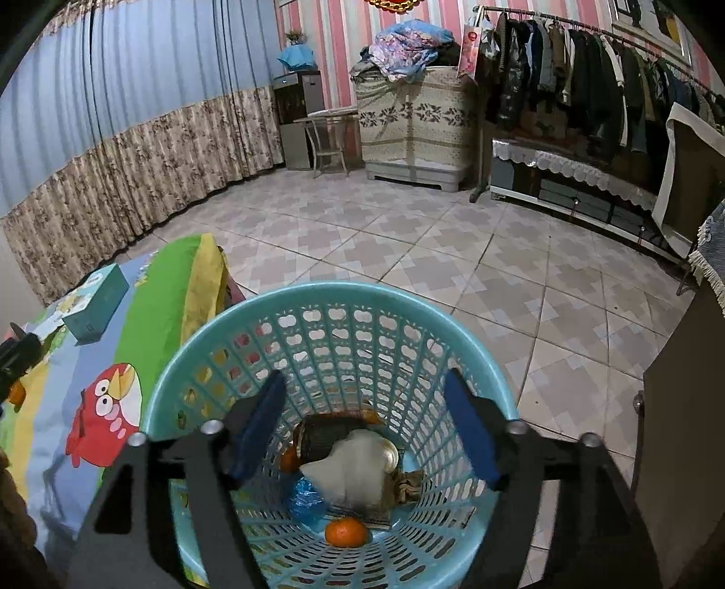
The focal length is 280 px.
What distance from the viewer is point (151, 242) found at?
1.712 metres

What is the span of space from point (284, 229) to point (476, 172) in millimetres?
1370

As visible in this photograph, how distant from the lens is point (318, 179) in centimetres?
217.9

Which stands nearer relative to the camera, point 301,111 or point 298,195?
point 298,195

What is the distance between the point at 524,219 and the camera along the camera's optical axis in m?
1.386

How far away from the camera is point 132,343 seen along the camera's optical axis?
0.734 feet

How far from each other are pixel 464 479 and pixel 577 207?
5.883ft

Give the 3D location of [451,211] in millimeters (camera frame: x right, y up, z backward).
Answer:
(502, 488, -1490)

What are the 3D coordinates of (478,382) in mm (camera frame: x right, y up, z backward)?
(77, -57, -170)

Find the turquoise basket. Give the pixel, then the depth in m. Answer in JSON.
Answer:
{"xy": [435, 317], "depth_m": 0.199}

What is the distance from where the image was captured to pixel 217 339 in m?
0.209

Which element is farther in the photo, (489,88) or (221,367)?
(489,88)

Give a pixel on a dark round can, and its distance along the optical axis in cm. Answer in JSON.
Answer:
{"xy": [323, 437], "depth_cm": 28.5}

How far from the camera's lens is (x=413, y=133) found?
5.173ft

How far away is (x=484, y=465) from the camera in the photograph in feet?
0.212

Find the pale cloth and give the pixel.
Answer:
(351, 471)

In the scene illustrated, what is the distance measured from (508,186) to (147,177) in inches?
108.58

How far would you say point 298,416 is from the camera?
1.028 feet

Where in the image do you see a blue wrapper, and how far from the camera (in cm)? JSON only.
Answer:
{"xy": [306, 498], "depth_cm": 25.8}

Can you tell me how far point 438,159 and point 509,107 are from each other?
0.621 meters

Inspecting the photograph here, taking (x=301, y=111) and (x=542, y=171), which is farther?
(x=301, y=111)
